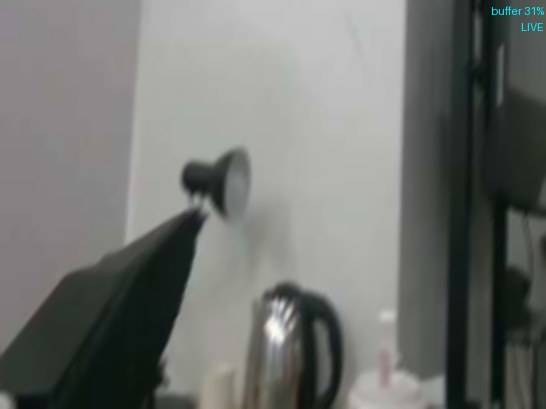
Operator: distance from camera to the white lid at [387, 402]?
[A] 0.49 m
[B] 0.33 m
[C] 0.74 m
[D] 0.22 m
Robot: A
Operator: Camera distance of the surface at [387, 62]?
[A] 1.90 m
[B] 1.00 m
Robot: B
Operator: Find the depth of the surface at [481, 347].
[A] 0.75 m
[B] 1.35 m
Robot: B
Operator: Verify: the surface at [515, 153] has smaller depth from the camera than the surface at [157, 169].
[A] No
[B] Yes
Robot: B
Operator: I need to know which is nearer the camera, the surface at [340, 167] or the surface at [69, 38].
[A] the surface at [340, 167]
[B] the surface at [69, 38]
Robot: A
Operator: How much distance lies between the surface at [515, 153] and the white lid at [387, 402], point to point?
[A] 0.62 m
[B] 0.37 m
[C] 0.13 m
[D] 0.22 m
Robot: A
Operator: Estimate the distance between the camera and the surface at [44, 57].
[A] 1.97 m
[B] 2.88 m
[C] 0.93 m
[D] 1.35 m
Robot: D
